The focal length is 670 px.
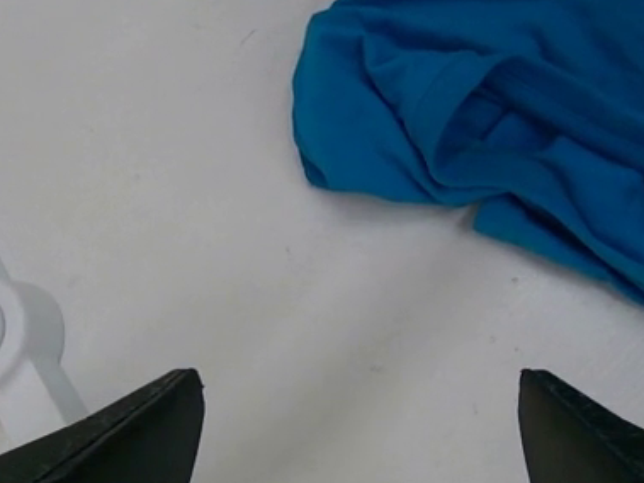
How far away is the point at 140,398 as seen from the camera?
124mm

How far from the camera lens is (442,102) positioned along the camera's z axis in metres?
0.259

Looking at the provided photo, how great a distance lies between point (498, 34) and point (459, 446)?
6.57 inches

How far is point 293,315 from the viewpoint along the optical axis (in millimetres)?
300

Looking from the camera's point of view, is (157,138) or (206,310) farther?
(157,138)

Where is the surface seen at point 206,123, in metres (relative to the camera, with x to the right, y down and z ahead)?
(-0.057, -0.058, 0.344)

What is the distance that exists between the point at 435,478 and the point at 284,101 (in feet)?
0.622

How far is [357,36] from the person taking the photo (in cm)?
28.1

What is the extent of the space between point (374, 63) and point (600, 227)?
0.363 ft

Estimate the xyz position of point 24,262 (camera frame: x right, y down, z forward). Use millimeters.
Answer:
(-154, 12, 360)

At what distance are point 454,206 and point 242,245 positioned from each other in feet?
0.332

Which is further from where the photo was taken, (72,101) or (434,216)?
(72,101)

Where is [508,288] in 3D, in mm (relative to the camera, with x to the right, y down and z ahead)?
(78, 19, 271)

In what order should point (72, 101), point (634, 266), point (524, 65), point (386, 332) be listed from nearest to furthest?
1. point (634, 266)
2. point (524, 65)
3. point (386, 332)
4. point (72, 101)

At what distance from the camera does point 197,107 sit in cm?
34.8

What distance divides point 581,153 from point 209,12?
0.207 meters

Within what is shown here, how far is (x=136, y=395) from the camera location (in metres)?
0.126

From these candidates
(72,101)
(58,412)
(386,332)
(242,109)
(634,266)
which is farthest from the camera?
(72,101)

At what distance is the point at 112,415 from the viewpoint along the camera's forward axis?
0.375 ft

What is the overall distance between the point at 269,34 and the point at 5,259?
0.591ft

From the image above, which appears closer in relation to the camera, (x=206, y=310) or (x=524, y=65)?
(x=524, y=65)

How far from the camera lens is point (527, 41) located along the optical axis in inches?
10.51

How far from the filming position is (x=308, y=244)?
1.008ft
